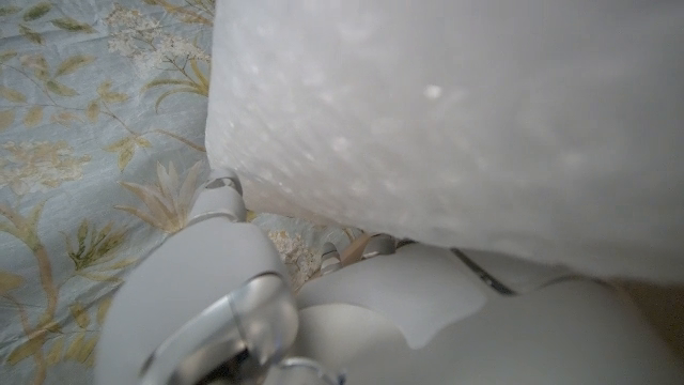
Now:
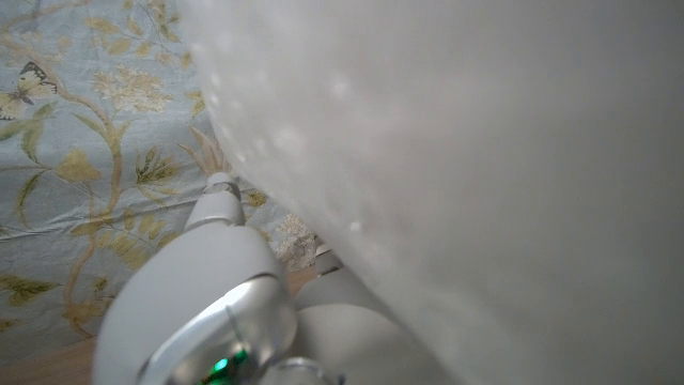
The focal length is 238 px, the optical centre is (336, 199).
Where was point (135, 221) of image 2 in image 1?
[89, 315]
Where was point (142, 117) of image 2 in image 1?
[57, 192]
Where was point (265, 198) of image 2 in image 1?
hidden
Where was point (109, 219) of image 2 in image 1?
[54, 326]
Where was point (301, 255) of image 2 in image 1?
[296, 270]
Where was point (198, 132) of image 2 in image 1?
[133, 185]
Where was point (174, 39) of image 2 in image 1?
[70, 92]
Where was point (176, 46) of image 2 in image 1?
[76, 100]
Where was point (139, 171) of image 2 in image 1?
[74, 255]
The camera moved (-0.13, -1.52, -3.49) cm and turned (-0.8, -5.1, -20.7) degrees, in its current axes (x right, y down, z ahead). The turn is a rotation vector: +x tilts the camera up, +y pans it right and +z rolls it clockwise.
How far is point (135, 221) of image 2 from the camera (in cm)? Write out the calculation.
In image 1: (89, 315)
Lens distortion: small, but non-square pixels can throw off triangulation
Depth ≈ 35.3 cm
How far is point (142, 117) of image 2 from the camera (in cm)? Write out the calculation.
In image 1: (57, 192)
Lens distortion: small
Corrected for the turn = (57, 192) rotated by (0.8, 5.1, 20.7) degrees = (120, 103)
Disparity in x = 120 − 142 = -22 px
Pixels from centre = 120 − 336 = -216 px
Depth = (focal length × move right − pixels from centre × move ahead) / disparity = (238 × (-0.13) − (-216) × (-3.49)) / (-22) = (-30.94 − 753.84) / (-22) = -784.78 / (-22) = 35.7 cm
